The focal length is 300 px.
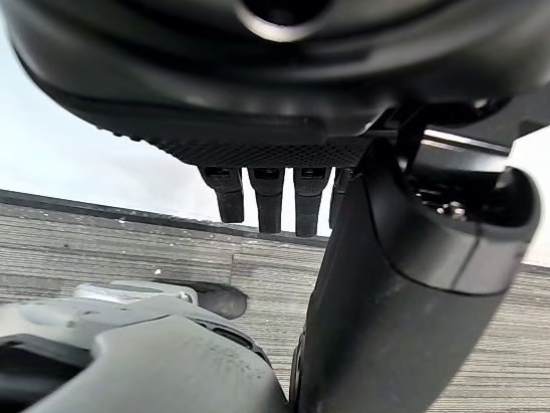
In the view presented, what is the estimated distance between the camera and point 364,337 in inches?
2.42

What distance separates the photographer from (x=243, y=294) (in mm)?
569

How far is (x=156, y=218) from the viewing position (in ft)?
1.800

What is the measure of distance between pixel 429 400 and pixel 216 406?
50 millimetres

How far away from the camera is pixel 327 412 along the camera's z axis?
0.077 meters

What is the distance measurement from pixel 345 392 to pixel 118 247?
1.780 feet

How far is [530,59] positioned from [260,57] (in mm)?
41

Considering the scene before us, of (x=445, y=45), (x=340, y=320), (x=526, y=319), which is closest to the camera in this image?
(x=445, y=45)

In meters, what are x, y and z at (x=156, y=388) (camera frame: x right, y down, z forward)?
(-0.024, 0.037, 0.062)

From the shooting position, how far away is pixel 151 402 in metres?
0.058

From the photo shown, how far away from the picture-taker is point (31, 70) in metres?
0.056

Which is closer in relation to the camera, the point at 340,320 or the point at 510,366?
the point at 340,320

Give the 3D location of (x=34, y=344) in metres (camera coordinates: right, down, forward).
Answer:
(-0.059, 0.034, 0.078)

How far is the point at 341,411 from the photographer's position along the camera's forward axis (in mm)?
73

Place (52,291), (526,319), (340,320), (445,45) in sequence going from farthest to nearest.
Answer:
(526,319) → (52,291) → (340,320) → (445,45)

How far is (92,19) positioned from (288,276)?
57.0 centimetres

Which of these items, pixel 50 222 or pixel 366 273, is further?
pixel 50 222

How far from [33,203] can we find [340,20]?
621 mm

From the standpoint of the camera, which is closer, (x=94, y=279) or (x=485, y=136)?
(x=485, y=136)

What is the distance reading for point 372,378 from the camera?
0.064m

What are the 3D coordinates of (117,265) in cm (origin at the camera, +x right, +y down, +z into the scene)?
(-26.5, 10.1, 53.1)

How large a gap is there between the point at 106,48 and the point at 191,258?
0.531 meters

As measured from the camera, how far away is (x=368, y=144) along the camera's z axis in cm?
7.0
